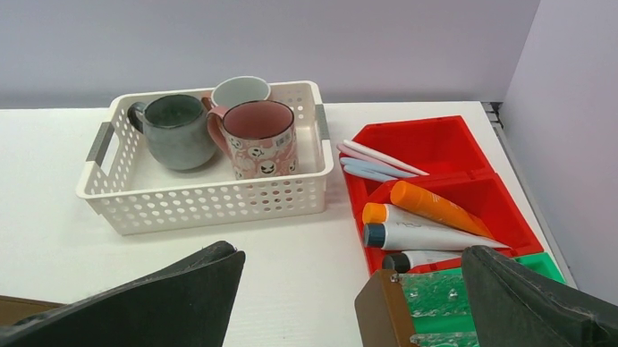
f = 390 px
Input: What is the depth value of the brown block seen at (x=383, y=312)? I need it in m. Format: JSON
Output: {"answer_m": 0.312}
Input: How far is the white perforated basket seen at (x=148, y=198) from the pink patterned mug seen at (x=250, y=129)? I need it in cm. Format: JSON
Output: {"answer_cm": 14.2}
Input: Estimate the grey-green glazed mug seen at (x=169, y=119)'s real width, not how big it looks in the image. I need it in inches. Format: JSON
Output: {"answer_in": 3.2}
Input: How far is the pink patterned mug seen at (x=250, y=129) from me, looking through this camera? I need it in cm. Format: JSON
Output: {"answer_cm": 45.7}
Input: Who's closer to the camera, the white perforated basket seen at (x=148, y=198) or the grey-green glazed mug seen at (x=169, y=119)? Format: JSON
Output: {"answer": "white perforated basket"}
